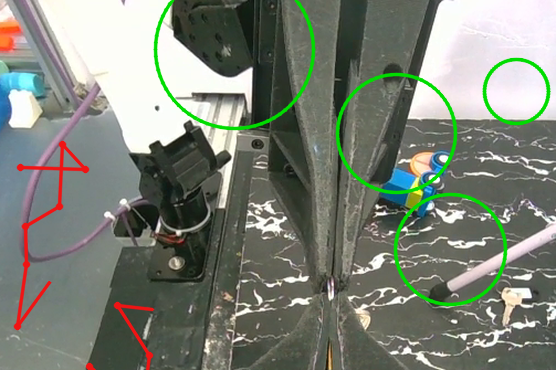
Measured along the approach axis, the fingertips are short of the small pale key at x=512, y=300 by 21.3cm.
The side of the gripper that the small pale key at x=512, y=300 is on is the right.
